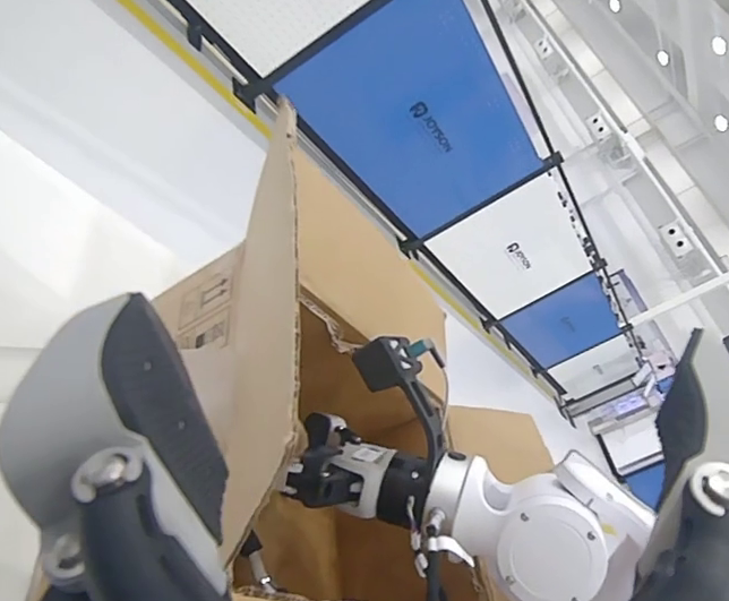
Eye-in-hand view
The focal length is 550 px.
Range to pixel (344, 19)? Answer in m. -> 2.309
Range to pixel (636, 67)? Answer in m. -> 8.284
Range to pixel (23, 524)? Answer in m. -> 0.344
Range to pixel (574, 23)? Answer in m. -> 8.471
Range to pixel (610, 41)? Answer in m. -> 8.415
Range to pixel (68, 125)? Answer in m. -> 1.495
